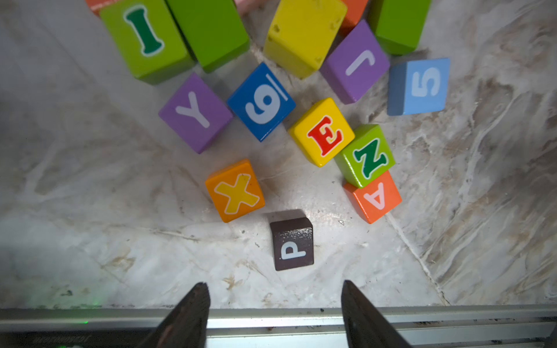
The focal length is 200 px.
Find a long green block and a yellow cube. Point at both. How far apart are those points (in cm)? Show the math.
Long green block: at (207, 19), depth ≈ 9.7 cm
Yellow cube: at (322, 133), depth ≈ 11.6 cm
Gap in the image plane ≈ 7.8 cm
Depth gap = 11.6 - 9.7 = 1.9 cm
Distance = √(gap in the image plane² + depth gap²) = √(7.8² + 1.9²) = 8.0 cm
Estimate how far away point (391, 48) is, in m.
0.12
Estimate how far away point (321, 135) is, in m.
0.12
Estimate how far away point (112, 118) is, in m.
0.12
